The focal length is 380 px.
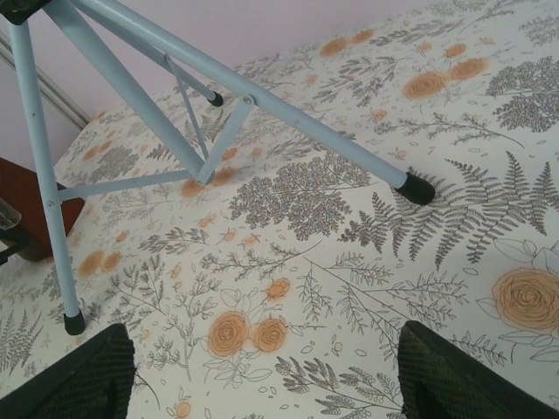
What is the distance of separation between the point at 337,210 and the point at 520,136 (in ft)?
0.496

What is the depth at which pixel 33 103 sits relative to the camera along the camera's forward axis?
280 millimetres

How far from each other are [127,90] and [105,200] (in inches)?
11.67

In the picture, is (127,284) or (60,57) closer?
(127,284)

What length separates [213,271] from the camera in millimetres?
359

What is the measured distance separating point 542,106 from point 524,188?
8.5cm

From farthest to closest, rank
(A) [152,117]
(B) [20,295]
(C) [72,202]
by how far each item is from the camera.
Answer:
(C) [72,202], (B) [20,295], (A) [152,117]

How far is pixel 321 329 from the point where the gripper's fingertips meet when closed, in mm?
188

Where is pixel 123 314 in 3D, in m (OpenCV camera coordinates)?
(-0.163, 0.109, 0.380)

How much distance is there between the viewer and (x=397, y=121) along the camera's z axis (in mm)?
371

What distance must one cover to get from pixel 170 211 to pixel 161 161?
127 millimetres

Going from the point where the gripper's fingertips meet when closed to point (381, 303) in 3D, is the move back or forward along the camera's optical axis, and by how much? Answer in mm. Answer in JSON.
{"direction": "forward", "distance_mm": 171}

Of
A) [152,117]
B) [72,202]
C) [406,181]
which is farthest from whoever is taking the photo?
[72,202]

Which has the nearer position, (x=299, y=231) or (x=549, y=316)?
(x=549, y=316)

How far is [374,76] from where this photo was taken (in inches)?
17.13

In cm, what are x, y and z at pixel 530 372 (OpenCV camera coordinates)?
(13.4, 8.7, 20.4)

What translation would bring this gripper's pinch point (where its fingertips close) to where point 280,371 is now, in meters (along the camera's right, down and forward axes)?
(0.003, 0.081, 0.172)

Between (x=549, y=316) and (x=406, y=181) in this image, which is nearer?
(x=549, y=316)

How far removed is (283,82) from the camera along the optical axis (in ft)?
1.723

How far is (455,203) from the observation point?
0.287m

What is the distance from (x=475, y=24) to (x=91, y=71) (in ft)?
2.249

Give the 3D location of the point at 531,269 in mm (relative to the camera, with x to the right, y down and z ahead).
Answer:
(154, 37, 236)

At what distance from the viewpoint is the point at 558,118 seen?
29.2 cm

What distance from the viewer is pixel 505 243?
0.829 ft

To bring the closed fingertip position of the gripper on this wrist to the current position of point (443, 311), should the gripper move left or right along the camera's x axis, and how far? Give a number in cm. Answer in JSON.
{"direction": "right", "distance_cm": 10.7}

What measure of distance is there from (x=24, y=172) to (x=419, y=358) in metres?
0.598

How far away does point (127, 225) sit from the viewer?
0.484m
